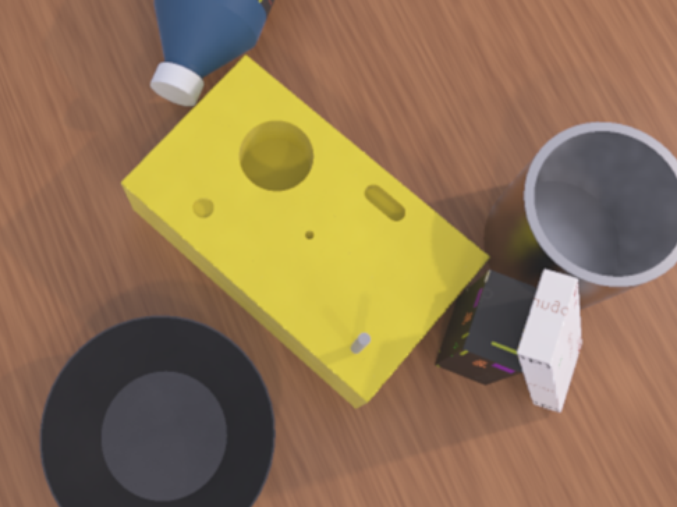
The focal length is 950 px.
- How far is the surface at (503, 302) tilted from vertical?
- 90 deg.
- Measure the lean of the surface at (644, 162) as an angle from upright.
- 0 deg.
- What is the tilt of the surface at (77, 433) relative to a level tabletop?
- 52 deg.
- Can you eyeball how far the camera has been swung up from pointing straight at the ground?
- 13 deg.
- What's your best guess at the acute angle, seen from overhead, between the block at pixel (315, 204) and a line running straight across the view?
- 41 deg.
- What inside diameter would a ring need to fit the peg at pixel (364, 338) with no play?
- 0.6 centimeters.
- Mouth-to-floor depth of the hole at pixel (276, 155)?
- 3.3 centimeters.
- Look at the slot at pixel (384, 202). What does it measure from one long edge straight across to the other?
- 1.1 centimeters.
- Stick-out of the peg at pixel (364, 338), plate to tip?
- 3.9 centimeters.
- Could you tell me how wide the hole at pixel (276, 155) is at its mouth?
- 4.3 centimeters.
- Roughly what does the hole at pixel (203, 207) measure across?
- 1.2 centimeters.
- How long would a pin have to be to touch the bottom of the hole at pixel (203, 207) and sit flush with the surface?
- 0.4 centimeters.
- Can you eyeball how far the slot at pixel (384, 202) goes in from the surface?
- 1.0 centimeters.
